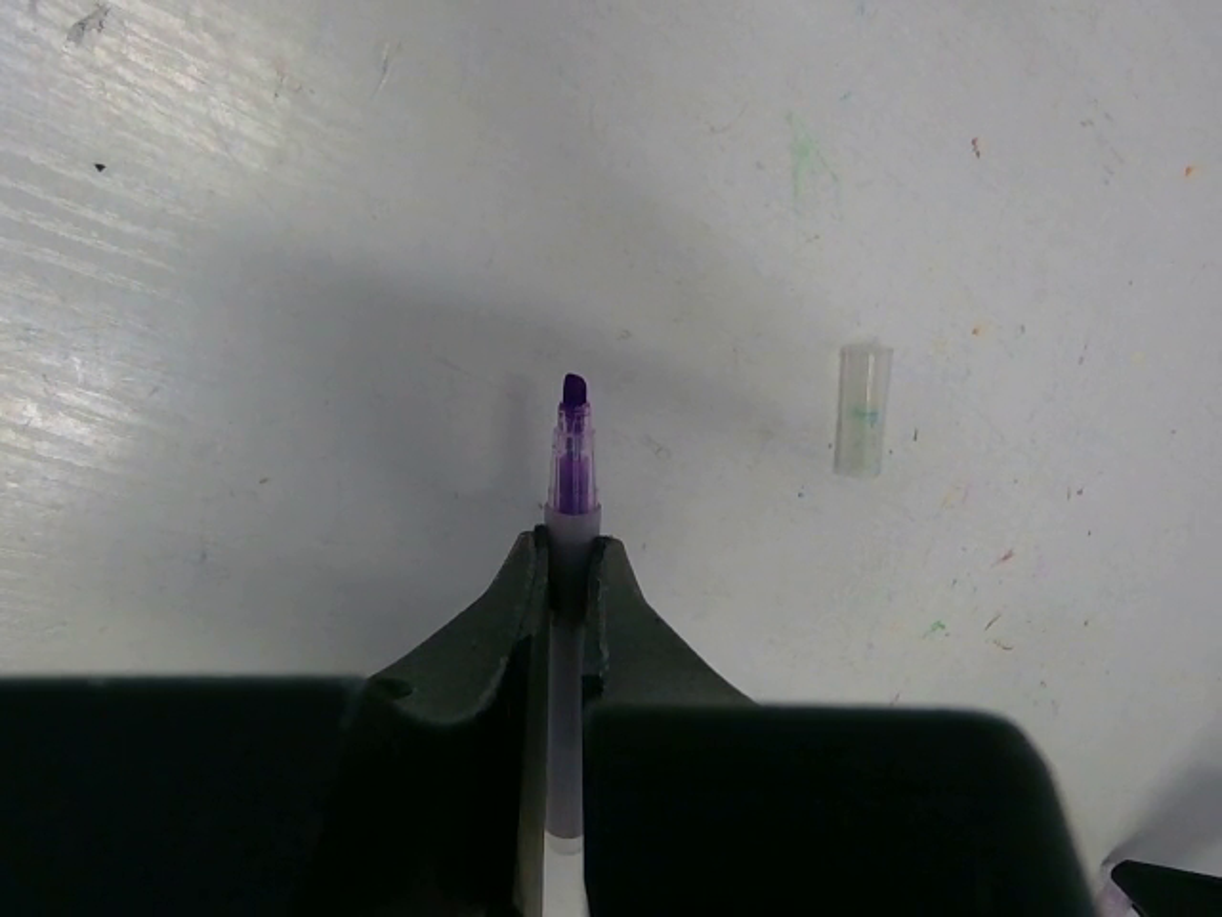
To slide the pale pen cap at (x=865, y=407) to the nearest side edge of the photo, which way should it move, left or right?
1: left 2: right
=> 2: right
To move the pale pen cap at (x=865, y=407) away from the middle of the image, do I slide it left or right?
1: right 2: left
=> 1: right
